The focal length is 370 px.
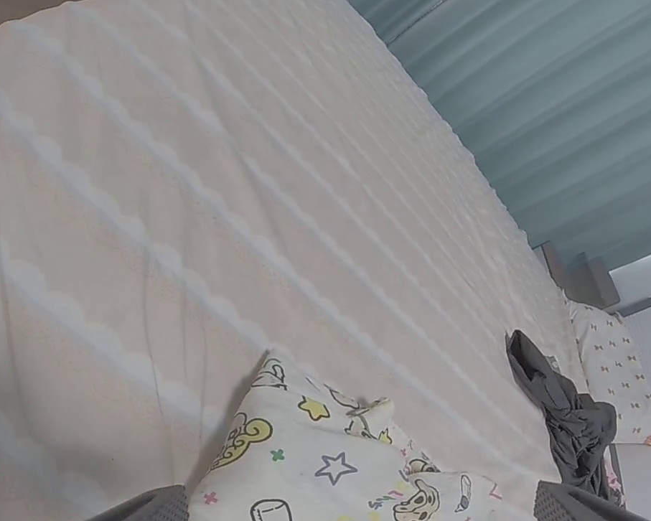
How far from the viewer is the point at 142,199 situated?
26.6 centimetres

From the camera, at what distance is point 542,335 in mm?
940

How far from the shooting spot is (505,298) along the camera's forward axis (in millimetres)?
811

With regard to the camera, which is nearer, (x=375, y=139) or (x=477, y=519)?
(x=477, y=519)

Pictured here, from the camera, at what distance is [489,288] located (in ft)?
2.46

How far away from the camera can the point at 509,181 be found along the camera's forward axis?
62.25 inches

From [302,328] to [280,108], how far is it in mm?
297

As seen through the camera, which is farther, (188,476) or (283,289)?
(283,289)

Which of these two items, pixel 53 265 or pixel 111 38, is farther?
pixel 111 38

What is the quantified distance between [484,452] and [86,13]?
704 millimetres

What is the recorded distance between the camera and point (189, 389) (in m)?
0.22

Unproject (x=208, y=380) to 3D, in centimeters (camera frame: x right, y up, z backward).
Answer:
(-7.9, -7.9, -23.6)

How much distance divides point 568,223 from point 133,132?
196.8 centimetres

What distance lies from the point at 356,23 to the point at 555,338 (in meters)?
1.13

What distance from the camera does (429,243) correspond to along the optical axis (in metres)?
0.61

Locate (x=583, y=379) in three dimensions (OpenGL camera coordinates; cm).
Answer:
(95.7, -42.5, -114.5)

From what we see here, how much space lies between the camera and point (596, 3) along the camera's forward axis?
39.47 inches

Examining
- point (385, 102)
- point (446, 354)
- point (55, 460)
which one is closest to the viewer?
point (55, 460)

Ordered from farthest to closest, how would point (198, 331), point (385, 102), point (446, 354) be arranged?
point (385, 102) → point (446, 354) → point (198, 331)

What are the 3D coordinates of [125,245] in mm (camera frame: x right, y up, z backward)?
(-136, 12, -240)

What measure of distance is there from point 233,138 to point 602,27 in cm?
148.7

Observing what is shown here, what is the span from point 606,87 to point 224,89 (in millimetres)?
1528

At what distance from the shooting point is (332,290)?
376mm
